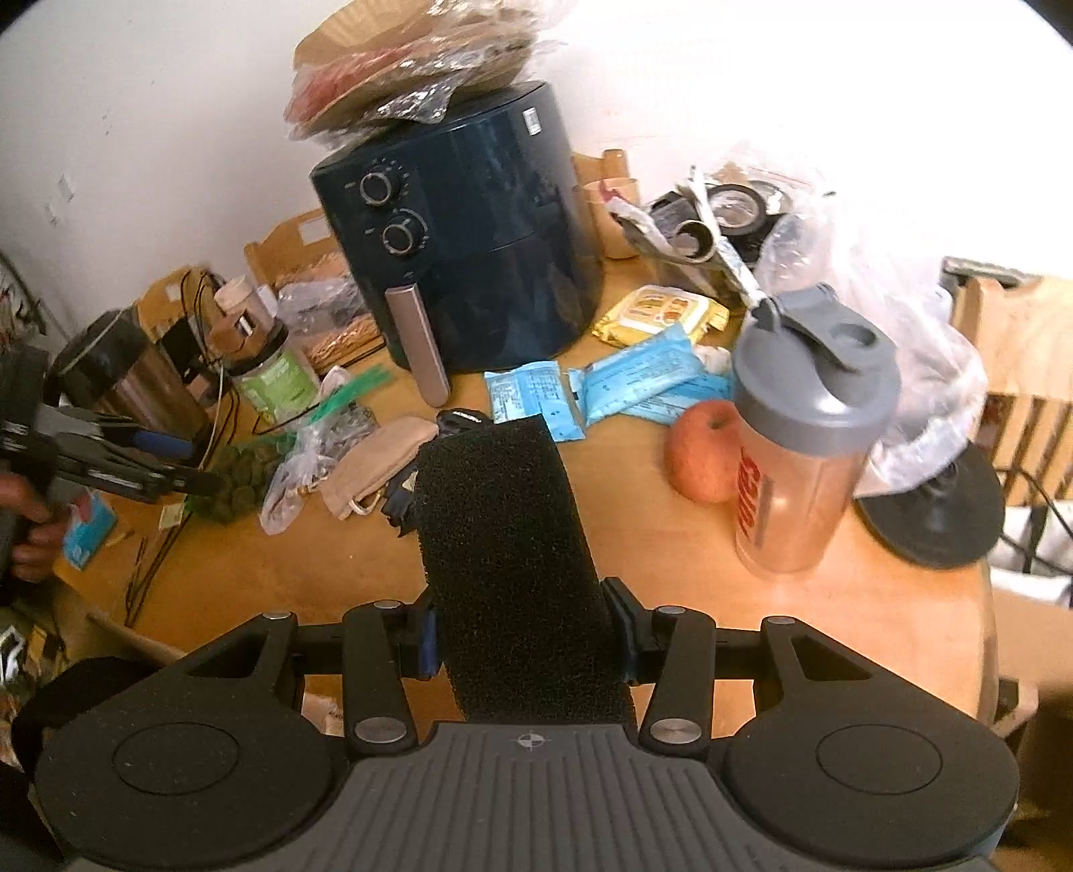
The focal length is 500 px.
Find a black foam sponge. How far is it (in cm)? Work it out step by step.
Location: (514, 550)
Endpoints: (430, 595), (591, 554)
Size in pixels = sqrt((591 - 430)^2 + (595 - 554)^2) = 166 px
Physical size: about 3.8 cm
Depth = focal length * physical size / size in pixels = 500 * 3.8 / 166 = 11.4 cm
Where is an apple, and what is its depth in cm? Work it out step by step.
Location: (704, 459)
Endpoints: (702, 402), (702, 506)
Size in pixels = 506 - 402 = 104 px
Physical size: about 7.9 cm
Depth = focal length * physical size / size in pixels = 500 * 7.9 / 104 = 38.0 cm
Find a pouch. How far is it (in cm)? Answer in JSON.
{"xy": [375, 466], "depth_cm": 46.9}
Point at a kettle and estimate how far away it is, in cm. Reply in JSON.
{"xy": [127, 375], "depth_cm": 50.8}
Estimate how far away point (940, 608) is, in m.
0.266
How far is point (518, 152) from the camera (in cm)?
39.0
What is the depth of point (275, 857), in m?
0.033
